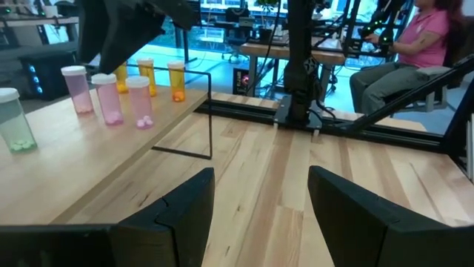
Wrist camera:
What is the remaining forward travel for the fingers to reach the white cap seen at (72, 70)? (Unit: inches) Roughly is fine. Just the number. Answer: 9
What is the remaining forward travel for the fingers to reach the bottle seen at (104, 81)? (Unit: inches) Roughly is fine. Just the number. Answer: 8
Could you tell me how far to the left or right the white cap seen at (72, 70) is from the fingers? (Unit: inches) Roughly is fine. Answer: 9 left
Is the bottle seen at (104, 81) located at the right of the gripper, in this picture? Yes or no? Answer: No
